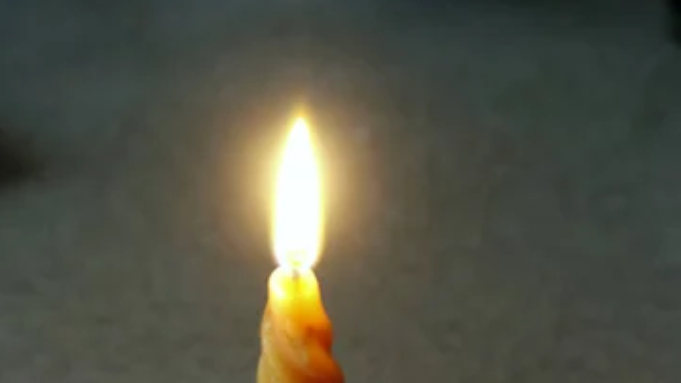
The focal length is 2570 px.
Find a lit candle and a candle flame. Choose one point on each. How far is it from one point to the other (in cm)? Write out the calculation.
Lit candle: pixel (300, 374), depth ≈ 56.3 cm
Candle flame: pixel (298, 203), depth ≈ 58.0 cm
Difference across the image ≈ 4.0 cm
Depth difference = 58.0 − 56.3 = 1.7 cm
Straight-line distance = √(difference across the image² + depth difference²) = √(4.0² + 1.7²) = 4.3 cm
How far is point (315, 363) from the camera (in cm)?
56.2
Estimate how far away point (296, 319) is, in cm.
56.1
